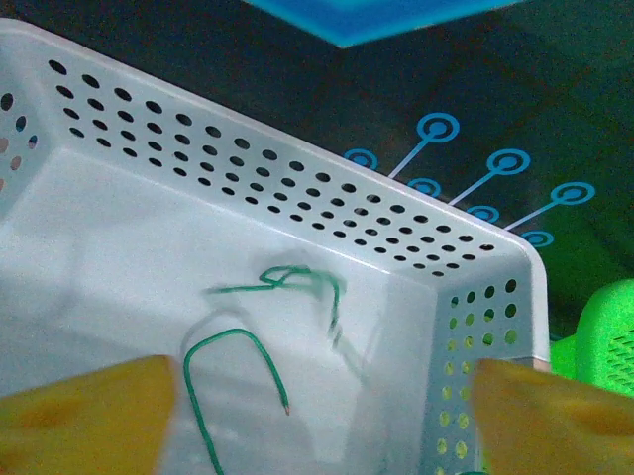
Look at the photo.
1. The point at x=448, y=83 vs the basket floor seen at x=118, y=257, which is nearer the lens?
The point at x=448, y=83.
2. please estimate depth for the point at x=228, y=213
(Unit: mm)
About 244 millimeters.
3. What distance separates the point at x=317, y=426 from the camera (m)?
About 0.220 meters.
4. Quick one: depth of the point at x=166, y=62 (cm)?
About 16.9 centimeters.
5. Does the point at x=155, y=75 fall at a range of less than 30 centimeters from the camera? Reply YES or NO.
YES.
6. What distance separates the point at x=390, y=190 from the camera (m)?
About 0.200 meters.
